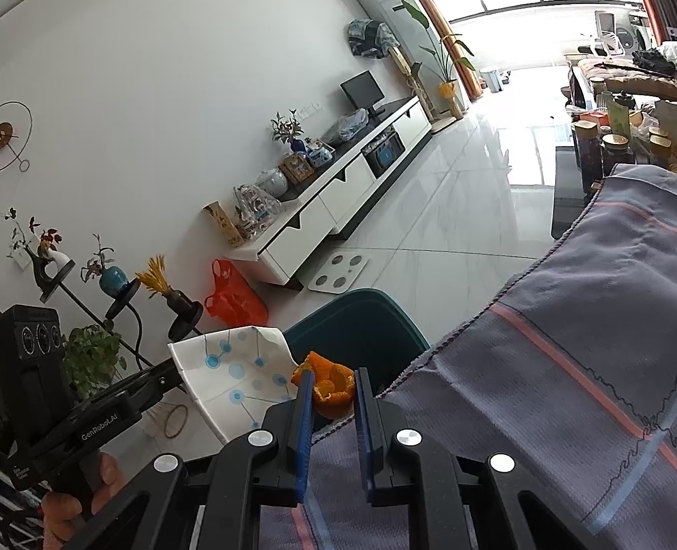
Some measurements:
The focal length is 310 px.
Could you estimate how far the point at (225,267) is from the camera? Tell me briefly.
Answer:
The point at (225,267) lies at roughly 160.8cm from the camera.
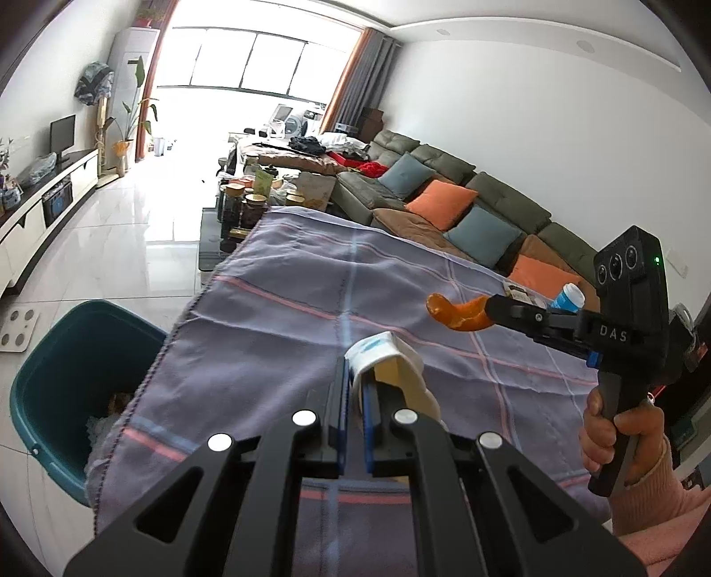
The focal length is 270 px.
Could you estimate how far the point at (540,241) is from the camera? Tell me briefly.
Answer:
The point at (540,241) lies at roughly 138.9cm from the camera.
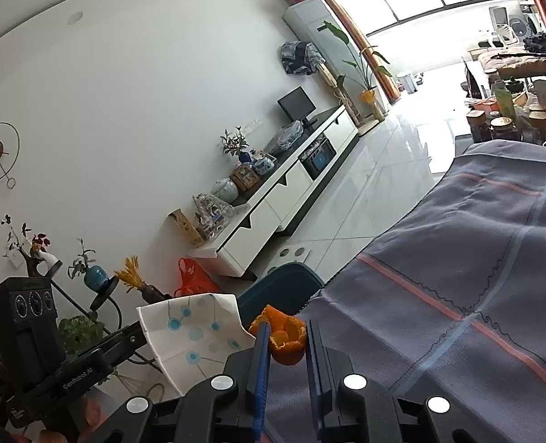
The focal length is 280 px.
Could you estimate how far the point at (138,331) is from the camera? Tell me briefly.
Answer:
The point at (138,331) lies at roughly 18.8cm from the camera.
